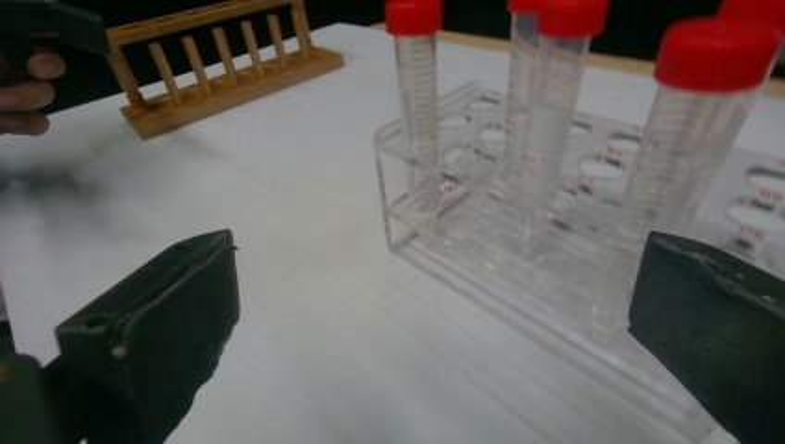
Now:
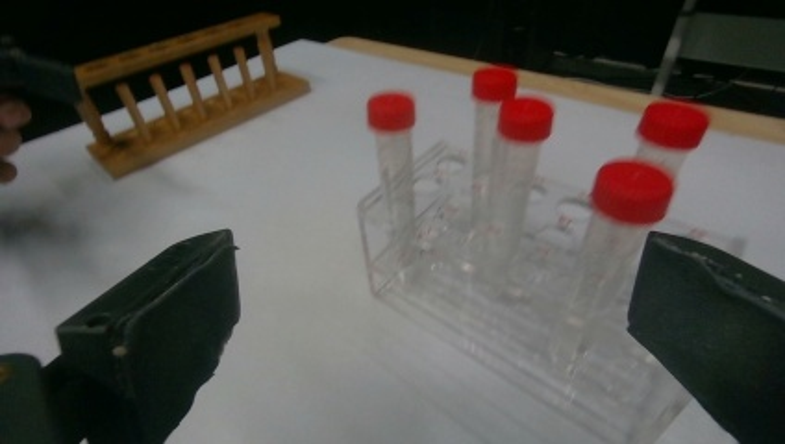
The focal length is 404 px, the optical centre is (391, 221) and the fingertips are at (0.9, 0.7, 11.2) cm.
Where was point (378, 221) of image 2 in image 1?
[397, 152]
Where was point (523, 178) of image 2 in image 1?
[567, 87]
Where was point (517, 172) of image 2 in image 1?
[560, 77]
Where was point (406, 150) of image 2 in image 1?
[430, 76]
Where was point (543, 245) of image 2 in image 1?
[587, 177]
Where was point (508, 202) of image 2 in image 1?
[547, 120]
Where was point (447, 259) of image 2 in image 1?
[474, 203]
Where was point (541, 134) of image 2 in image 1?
[590, 26]
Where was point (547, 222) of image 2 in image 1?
[592, 156]
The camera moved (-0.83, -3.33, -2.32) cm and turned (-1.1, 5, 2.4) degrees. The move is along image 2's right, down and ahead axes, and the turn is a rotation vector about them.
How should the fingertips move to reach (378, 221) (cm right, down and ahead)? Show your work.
In image 1: (397, 152)
Lens distortion: small
Without the rotation = (397, 152) rotated by (1.1, -5, -2.4) degrees = (359, 144)
Shift in y = 144 - 221 = -77 px
Pixels from centre = 144 - 221 = -77 px
Depth = (focal length · move down - pixels from centre · move ahead) / shift = (404 · (-3.33) - (-77) · (-2.32)) / (-77) = (-1345.32 - 178.64) / (-77) = -1523.96 / (-77) = 19.8 cm
Right of the camera = (x - centre x) · depth / focal length = (378 - 391) · 19.8 / 404 = -0.6 cm
Down from the camera = (y - centre y) · depth / focal length = (221 - 221) · 19.8 / 404 = 0.0 cm
Offset = (right, down, depth) - fingertips = (-0.6, 0.0, 19.8) - (0.9, 0.7, 11.2) = (-1.5, -0.7, 8.6) cm
Between the fingers? no
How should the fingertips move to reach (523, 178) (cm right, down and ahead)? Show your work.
In image 1: (567, 87)
Lens distortion: small
Without the rotation = (567, 87) rotated by (1.1, -5, -2.4) degrees = (522, 77)
Shift in y = 77 - 178 = -101 px
Pixels from centre = 77 - 221 = -144 px
Depth = (focal length · move down - pixels from centre · move ahead) / shift = (404 · (-3.33) - (-144) · (-2.32)) / (-101) = (-1345.32 - 334.08) / (-101) = -1679.4 / (-101) = 16.6 cm
Right of the camera = (x - centre x) · depth / focal length = (523 - 391) · 16.6 / 404 = 5.4 cm
Down from the camera = (y - centre y) · depth / focal length = (178 - 221) · 16.6 / 404 = -1.8 cm
Offset = (right, down, depth) - fingertips = (5.4, -1.8, 16.6) - (0.9, 0.7, 11.2) = (4.5, -2.5, 5.4) cm
Between the fingers? no
